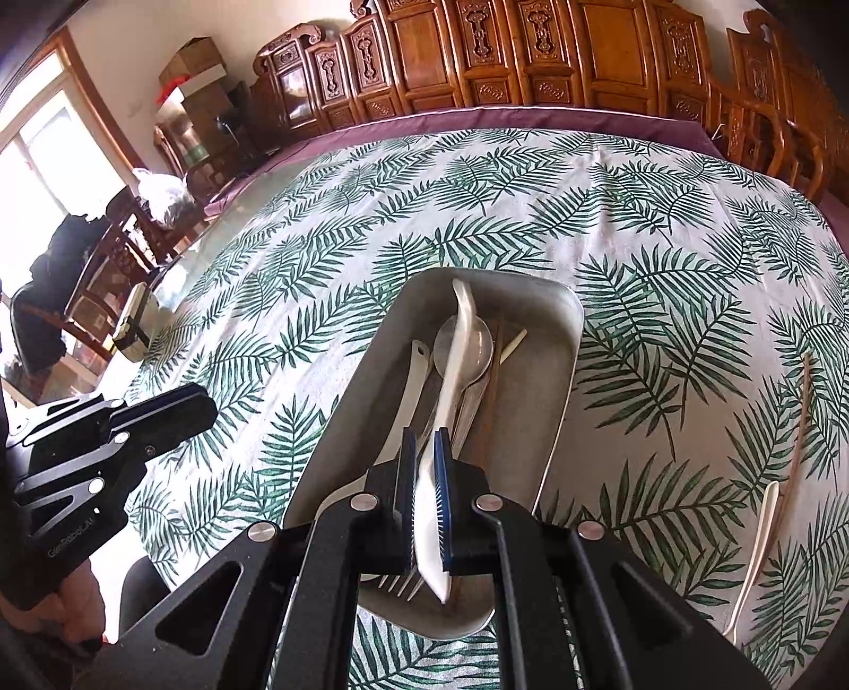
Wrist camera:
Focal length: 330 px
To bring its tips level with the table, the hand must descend 8.2cm.
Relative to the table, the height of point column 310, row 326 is 0.0cm.
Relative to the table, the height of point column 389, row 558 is 13.0cm.
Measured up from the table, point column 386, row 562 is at 13.0cm.
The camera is 20.6cm above the table.
